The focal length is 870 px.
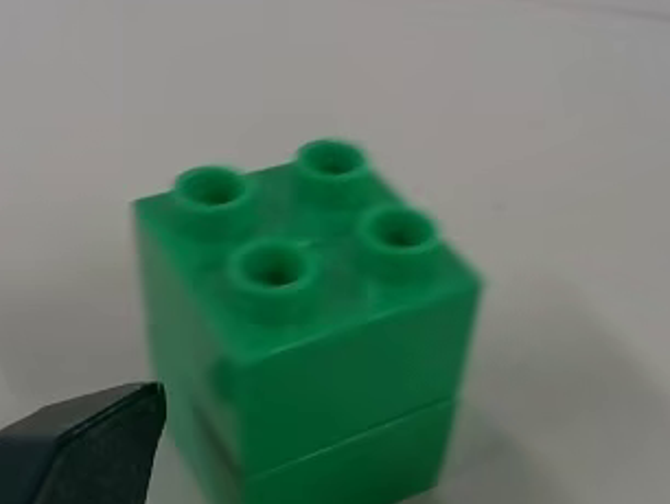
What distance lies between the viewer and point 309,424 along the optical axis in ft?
0.346

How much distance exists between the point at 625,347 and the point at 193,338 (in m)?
0.074

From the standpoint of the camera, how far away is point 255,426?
10.2 centimetres

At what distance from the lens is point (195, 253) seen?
10.9cm

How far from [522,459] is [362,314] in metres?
0.044

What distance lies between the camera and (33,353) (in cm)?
13.6

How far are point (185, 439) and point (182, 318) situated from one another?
2.3 cm

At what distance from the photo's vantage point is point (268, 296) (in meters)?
0.098

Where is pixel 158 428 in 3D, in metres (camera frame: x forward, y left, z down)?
(0.096, 0.019, 0.020)

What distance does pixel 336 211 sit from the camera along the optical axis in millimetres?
114

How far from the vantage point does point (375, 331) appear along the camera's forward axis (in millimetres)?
101

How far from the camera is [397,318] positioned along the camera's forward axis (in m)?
0.102

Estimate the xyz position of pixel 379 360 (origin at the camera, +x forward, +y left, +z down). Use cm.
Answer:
(10.4, -0.6, 1.3)

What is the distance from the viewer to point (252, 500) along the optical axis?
0.354 feet

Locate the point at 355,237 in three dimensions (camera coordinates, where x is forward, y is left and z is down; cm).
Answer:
(10.7, -0.3, -0.2)
